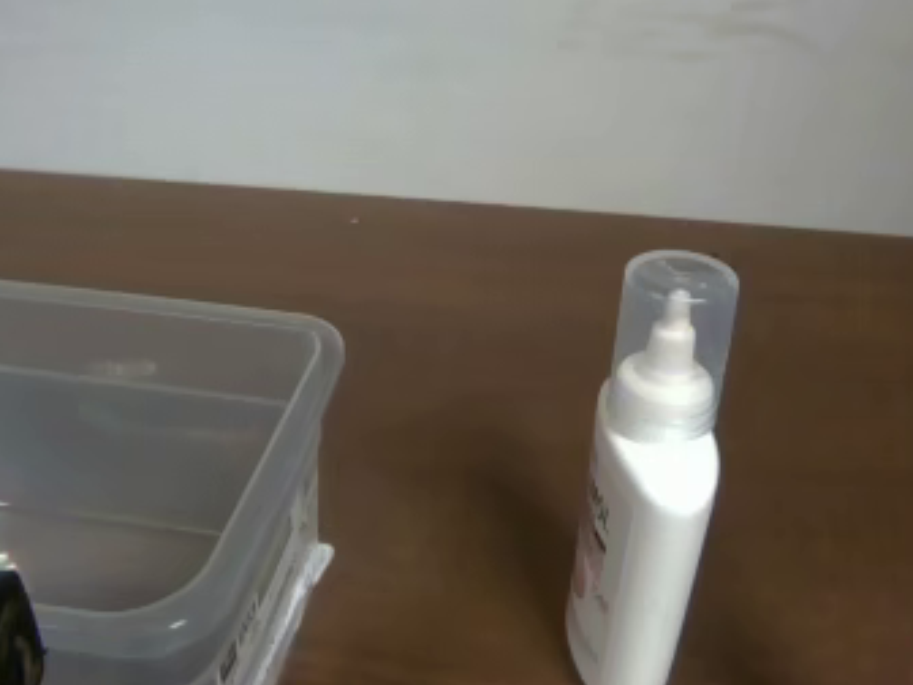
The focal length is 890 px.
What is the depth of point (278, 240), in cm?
56.8
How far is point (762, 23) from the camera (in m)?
0.558
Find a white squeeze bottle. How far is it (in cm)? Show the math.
Position in the image: (653, 458)
Edges: (590, 474), (714, 492)
Span in the image = sqrt((714 - 590)^2 + (492 - 474)^2) = 125 px
True span: about 3.4 cm
Distance = focal length * true span / span in the image = 890 * 3.4 / 125 = 24.2 cm
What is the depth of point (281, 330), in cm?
28.4
